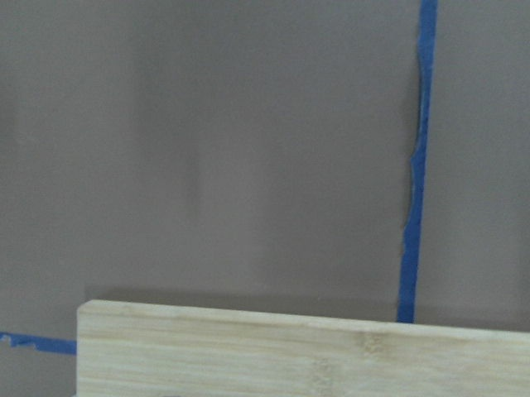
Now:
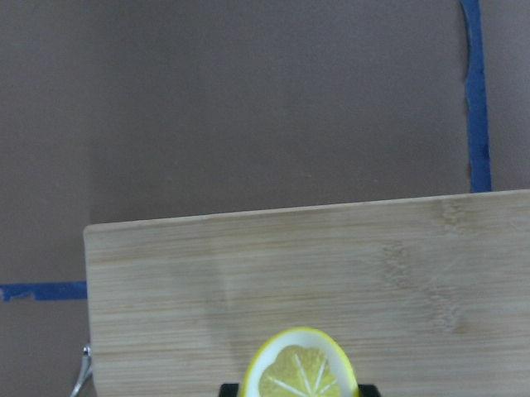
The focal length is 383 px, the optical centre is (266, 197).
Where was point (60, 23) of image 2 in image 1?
[72, 127]
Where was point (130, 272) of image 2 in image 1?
[111, 348]
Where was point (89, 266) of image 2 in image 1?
[80, 339]
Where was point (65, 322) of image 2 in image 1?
[59, 371]
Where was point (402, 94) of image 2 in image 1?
[350, 232]
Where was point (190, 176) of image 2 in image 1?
[168, 271]
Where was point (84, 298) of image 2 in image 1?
[75, 354]
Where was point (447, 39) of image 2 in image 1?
[394, 191]
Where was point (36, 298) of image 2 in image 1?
[37, 349]
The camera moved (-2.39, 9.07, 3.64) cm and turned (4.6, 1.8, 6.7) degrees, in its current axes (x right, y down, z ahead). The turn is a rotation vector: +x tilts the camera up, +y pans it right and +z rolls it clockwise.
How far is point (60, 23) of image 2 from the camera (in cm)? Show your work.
Match in image 1: (72, 127)
Lens distortion: small
Without the rotation = (72, 127) rotated by (-4.6, -1.8, -6.7) degrees = (53, 181)
Parallax in y = 181 − 23 = 158 px
Pixels from centre = 181 − 197 = -16 px
Depth = (focal length × move down − pixels from centre × move ahead) / parallax = (383 × 9.07 − (-16) × 3.64) / 158 = (3473.81 − (-58.24)) / 158 = 3532.05 / 158 = 22.4 cm
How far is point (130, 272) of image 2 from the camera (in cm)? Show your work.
Match in image 1: (111, 348)
Lens distortion: small
Without the rotation = (111, 348) rotated by (-4.6, -1.8, -6.7) degrees = (112, 406)
Parallax in y = 406 − 272 = 134 px
Pixels from centre = 406 − 197 = 209 px
Depth = (focal length × move down − pixels from centre × move ahead) / parallax = (383 × 9.07 − 209 × 3.64) / 134 = (3473.81 − 760.76) / 134 = 2713.05 / 134 = 20.2 cm
